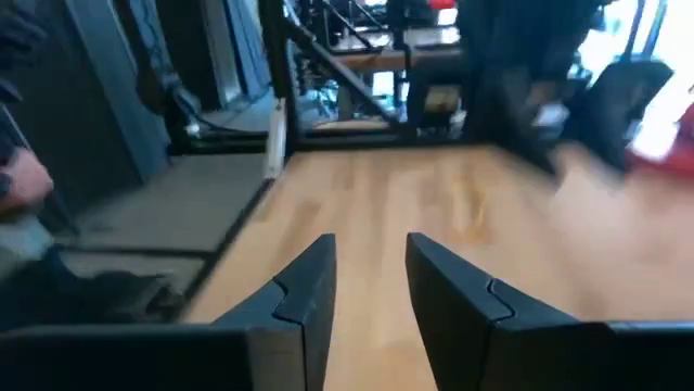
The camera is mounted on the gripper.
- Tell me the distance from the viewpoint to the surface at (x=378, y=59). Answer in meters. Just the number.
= 1.523
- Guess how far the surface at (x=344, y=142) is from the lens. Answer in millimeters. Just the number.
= 665
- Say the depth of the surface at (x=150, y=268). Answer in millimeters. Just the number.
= 418
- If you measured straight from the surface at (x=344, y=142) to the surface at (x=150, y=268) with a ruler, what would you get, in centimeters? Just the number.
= 38.6
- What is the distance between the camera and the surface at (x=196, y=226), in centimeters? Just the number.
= 49.1
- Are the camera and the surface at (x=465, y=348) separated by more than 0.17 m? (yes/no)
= no
